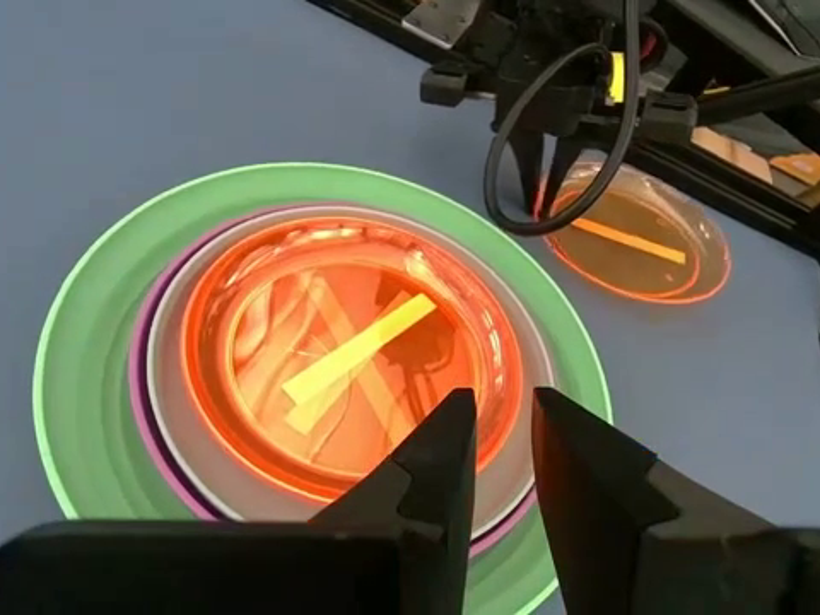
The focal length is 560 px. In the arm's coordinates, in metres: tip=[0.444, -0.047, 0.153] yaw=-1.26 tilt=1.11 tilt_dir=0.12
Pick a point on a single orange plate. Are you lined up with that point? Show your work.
Single orange plate: pixel (636, 240)
Spot straight below the gripper: (332, 605)
Gap right in the picture ≈ 0.203 m
Gap up in the picture ≈ 0.286 m
Picture right, in the arm's axes = (cos(yaw), sin(yaw)) = (cos(-1.26), sin(-1.26)) = (0.306, -0.952)
Picture up, in the arm's axes = (-sin(yaw), cos(yaw)) = (0.952, 0.306)
Move = gap right × picture right + gap up × picture up = 0.203 × (0.306, -0.952) + 0.286 × (0.952, 0.306) = (0.334, -0.106) m
New position = tip + move = (0.444, -0.047) + (0.334, -0.106) = (0.778, -0.153) m
Distance to move = √(0.334² + (-0.106)²) = 0.350 m
Lined up (within 0.02 m)? 0.350 ≥ 0.02, so no
